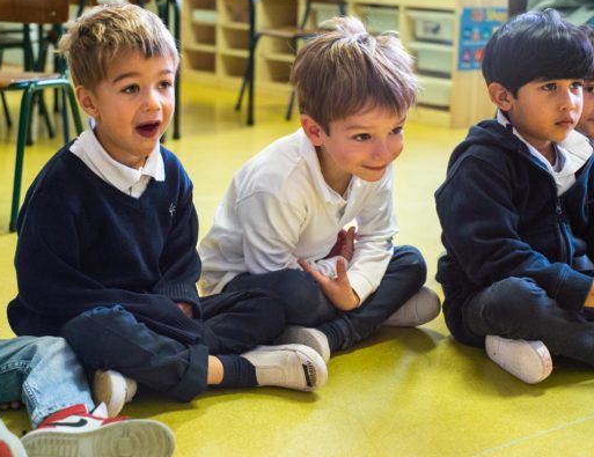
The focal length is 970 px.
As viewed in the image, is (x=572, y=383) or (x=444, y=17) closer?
(x=572, y=383)

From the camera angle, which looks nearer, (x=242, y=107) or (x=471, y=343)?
(x=471, y=343)

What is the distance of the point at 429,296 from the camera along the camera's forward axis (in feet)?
6.59

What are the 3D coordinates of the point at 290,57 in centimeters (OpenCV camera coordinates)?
(-4, -97, 550)

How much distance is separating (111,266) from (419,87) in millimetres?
664

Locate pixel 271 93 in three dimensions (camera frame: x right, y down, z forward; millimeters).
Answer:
(-148, -787, 5655)

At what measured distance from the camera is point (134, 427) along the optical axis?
4.31 ft

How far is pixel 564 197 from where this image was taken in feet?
6.26

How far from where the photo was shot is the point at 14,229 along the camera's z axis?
268 cm

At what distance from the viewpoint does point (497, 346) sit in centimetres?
183

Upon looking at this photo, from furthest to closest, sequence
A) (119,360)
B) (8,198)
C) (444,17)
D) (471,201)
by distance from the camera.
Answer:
1. (444,17)
2. (8,198)
3. (471,201)
4. (119,360)

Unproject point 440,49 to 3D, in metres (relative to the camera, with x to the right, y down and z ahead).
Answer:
(0.69, -0.87, 4.68)

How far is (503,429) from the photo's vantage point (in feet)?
5.17

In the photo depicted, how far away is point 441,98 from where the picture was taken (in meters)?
4.75

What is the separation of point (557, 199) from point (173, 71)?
0.77 m

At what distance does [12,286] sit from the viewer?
221 centimetres

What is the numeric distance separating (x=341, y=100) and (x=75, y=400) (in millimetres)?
701

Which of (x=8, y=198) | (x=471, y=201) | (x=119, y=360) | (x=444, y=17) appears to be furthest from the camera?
(x=444, y=17)

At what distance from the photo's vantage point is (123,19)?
1.63 meters

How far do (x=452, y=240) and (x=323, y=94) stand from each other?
0.37 meters

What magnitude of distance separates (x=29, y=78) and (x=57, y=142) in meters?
1.16

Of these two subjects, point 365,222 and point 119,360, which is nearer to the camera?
point 119,360

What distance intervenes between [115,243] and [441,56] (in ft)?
11.1
